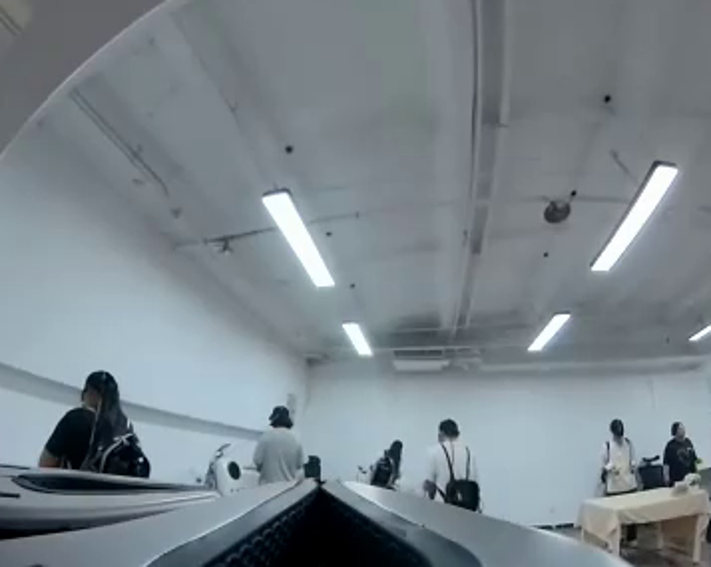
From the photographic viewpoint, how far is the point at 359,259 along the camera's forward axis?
10.939ft

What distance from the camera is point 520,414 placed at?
4.08m

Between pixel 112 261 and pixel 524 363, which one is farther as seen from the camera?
pixel 524 363

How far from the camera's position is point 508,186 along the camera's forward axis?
2.54m

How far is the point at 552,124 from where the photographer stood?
6.613 ft

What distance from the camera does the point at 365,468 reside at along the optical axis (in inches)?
164.44

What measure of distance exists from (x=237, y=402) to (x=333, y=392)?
79.14 inches

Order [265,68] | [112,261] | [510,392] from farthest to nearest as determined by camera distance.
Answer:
[510,392] → [112,261] → [265,68]

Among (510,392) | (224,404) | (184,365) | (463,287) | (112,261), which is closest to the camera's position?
(112,261)

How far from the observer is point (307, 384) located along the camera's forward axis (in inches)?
200.37

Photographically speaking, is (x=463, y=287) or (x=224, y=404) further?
(x=463, y=287)

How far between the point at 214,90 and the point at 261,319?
295.0 cm

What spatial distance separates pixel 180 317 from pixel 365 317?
8.584 feet

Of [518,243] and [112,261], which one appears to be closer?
[112,261]

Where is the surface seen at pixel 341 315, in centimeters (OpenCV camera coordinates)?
(-20.0, 46.5, 436.4)

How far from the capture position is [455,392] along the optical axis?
448.7 cm

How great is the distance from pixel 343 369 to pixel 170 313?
3.27 m

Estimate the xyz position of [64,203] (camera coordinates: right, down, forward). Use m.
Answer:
(-2.036, -0.662, 1.580)

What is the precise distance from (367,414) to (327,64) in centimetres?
458.0

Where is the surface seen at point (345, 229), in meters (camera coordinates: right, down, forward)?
(-0.093, -0.530, 2.953)

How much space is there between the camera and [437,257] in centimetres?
327.6

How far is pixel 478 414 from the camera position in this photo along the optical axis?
423.4 cm

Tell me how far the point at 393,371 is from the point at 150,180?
14.137 ft
